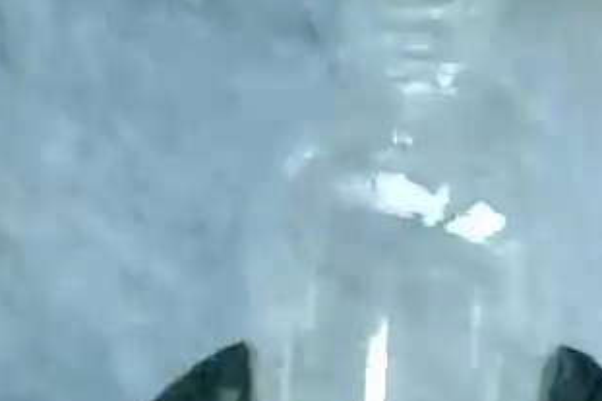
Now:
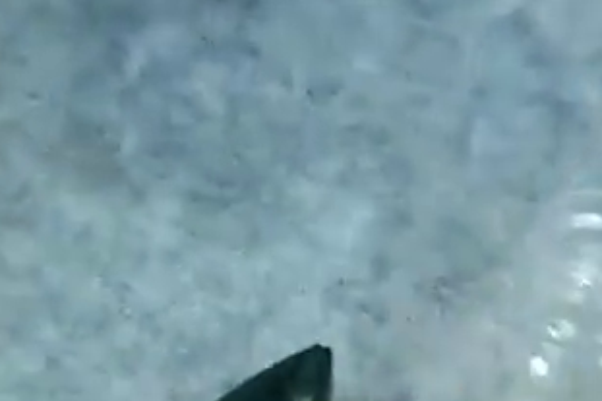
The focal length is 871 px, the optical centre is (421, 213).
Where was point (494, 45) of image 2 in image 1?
out of view
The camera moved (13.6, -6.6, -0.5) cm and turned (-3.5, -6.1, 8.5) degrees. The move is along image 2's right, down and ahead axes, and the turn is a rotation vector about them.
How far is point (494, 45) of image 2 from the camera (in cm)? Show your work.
Match in image 1: out of view, so can't triangulate
Estimated depth ≈ 11.5 cm
